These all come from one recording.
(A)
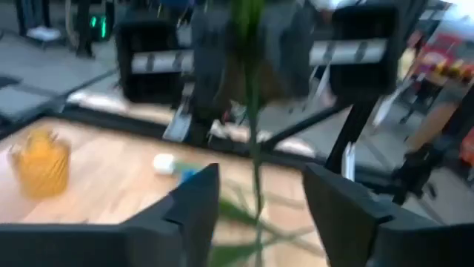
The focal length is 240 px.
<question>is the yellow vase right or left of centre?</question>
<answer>Left</answer>
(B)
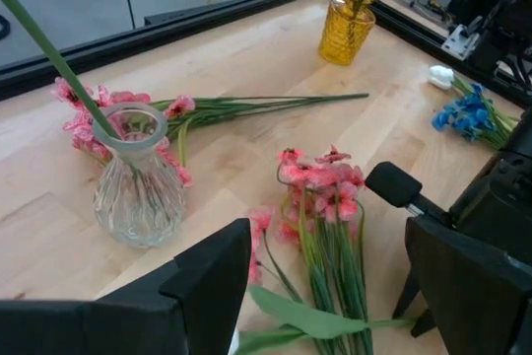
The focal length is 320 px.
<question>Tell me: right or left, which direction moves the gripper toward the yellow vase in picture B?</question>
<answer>Right</answer>
